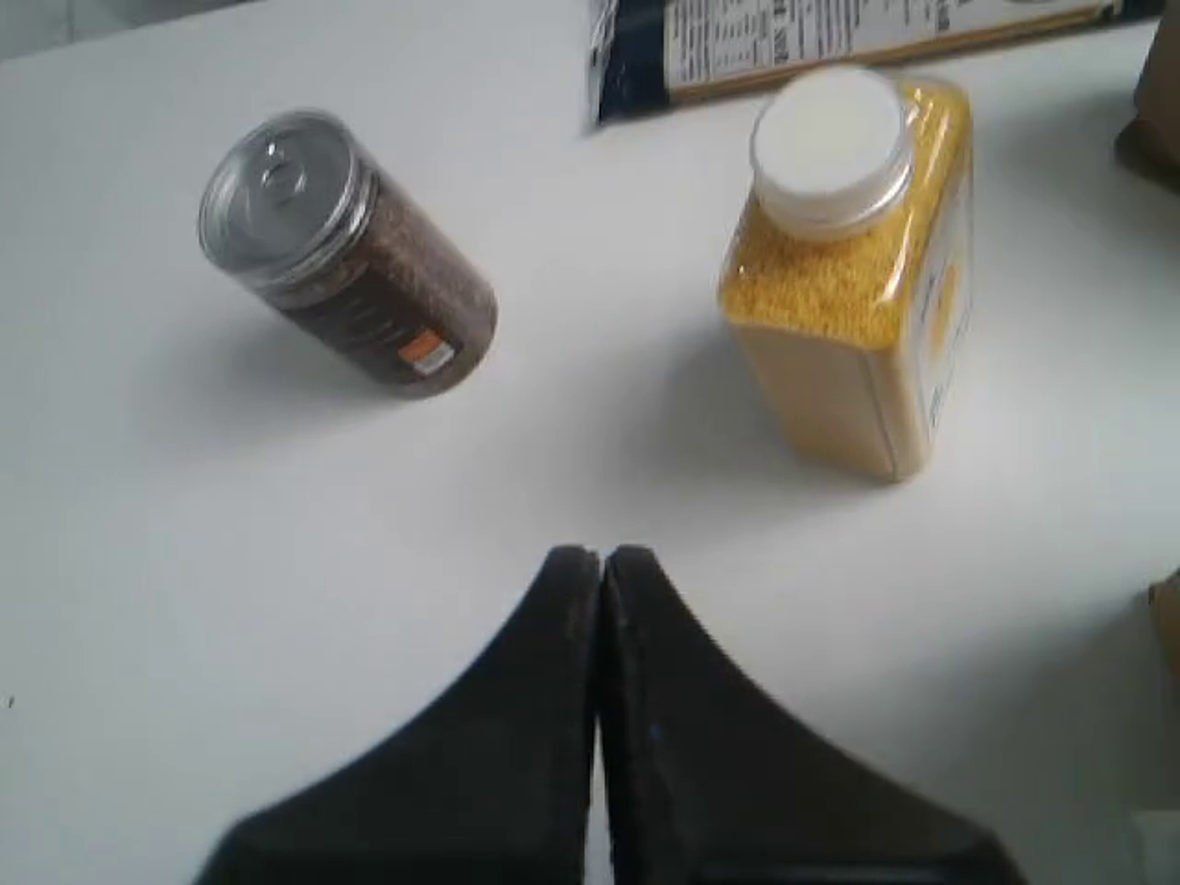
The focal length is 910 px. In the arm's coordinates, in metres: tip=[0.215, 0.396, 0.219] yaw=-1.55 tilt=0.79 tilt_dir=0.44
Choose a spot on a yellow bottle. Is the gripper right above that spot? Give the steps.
Yellow bottle: at (858, 277)
Spot straight below the gripper: (831, 714)
Offset right in the image ≈ 0.031 m
Offset up in the image ≈ 0.111 m
Image right, in the arm's axes = (cos(yaw), sin(yaw)) = (cos(-1.55), sin(-1.55)) = (0.021, -1.000)
Image up, in the arm's axes = (-sin(yaw), cos(yaw)) = (1.000, 0.021)
Move = offset right × image right + offset up × image up = 0.031 × (0.021, -1.000) + 0.111 × (1.000, 0.021) = (0.112, -0.029) m
Goal = tip + move = (0.215, 0.396) + (0.112, -0.029) = (0.327, 0.367) m
Length of the move = √(0.112² + (-0.029)²) = 0.116 m
Lined up (within 0.02 m)? 0.116 ≥ 0.02, so no
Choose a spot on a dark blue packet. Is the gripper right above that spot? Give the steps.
Dark blue packet: at (830, 37)
Spot straight below the gripper: (831, 714)
Offset right in the image ≈ 0.022 m
Offset up in the image ≈ 0.295 m
Image right, in the arm's axes = (cos(yaw), sin(yaw)) = (cos(-1.55), sin(-1.55)) = (0.021, -1.000)
Image up, in the arm's axes = (-sin(yaw), cos(yaw)) = (1.000, 0.021)
Move = offset right × image right + offset up × image up = 0.022 × (0.021, -1.000) + 0.295 × (1.000, 0.021) = (0.295, -0.016) m
Goal = tip + move = (0.215, 0.396) + (0.295, -0.016) = (0.510, 0.380) m
Length of the move = √(0.295² + (-0.016)²) = 0.295 m
Lined up (within 0.02 m)? 0.295 ≥ 0.02, so no
